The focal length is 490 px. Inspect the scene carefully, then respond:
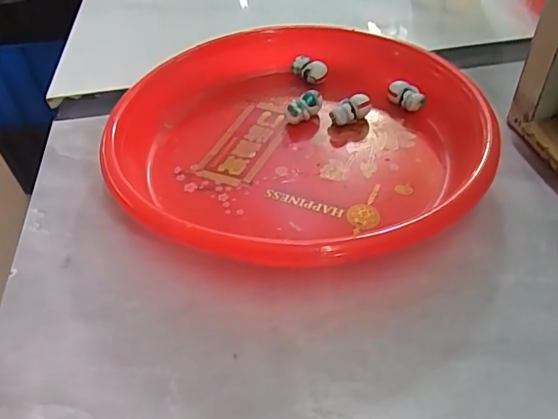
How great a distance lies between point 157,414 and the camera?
0.177 meters

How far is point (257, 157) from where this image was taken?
0.896 ft

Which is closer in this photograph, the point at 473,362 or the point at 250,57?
the point at 473,362

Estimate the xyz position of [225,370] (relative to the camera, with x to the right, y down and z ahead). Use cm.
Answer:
(-2.0, 6.1, 18.8)

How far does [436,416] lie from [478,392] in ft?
0.062

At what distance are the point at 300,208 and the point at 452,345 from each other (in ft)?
0.302

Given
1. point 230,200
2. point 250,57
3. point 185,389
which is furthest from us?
point 250,57

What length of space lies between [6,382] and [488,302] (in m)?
0.192

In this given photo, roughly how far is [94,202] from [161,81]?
85 mm

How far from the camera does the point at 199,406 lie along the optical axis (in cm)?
17.9

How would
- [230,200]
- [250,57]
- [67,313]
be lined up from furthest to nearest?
[250,57], [230,200], [67,313]

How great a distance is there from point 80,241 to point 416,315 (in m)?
0.159

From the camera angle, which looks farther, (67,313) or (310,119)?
(310,119)

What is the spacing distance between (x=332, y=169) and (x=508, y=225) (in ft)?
0.297

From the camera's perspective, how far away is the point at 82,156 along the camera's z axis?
11.24 inches

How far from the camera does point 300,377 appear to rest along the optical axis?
0.185m

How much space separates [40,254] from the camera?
0.235 metres

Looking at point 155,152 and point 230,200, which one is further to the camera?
point 155,152

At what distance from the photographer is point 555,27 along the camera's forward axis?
0.782 ft

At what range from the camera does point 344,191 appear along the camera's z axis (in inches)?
9.85

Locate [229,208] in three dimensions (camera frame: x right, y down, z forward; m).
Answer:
(-0.025, -0.001, 0.245)

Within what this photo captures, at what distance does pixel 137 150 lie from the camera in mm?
272

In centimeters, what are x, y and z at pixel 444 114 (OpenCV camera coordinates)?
(9.3, -5.4, 27.9)
